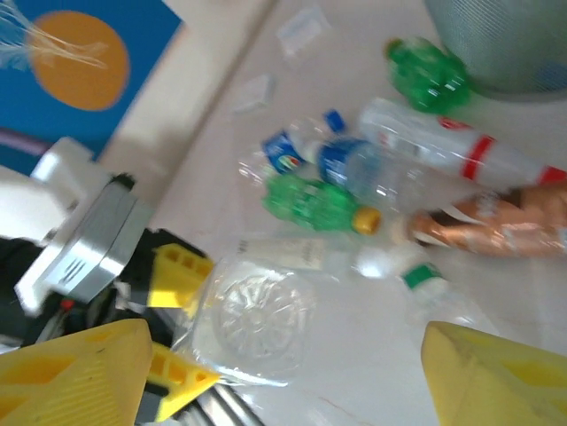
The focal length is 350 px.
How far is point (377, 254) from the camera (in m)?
0.34
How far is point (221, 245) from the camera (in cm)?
55.2
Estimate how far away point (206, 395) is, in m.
0.45
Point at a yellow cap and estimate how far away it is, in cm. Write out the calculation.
Pixel: (367, 217)
Opposite edges: (360, 232), (373, 208)
Size in the image = sqrt((373 - 360)^2 + (232 - 208)^2) = 27 px
Actual size: about 2.9 cm
Depth = focal length * actual size / size in the image = 350 * 2.9 / 27 = 37.6 cm
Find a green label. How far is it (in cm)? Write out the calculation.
Pixel: (426, 271)
Opposite edges: (404, 281), (436, 268)
Size in the image = sqrt((436 - 404)^2 + (281 - 268)^2) = 35 px
Actual size: about 3.1 cm
Depth = focal length * actual size / size in the image = 350 * 3.1 / 35 = 31.0 cm
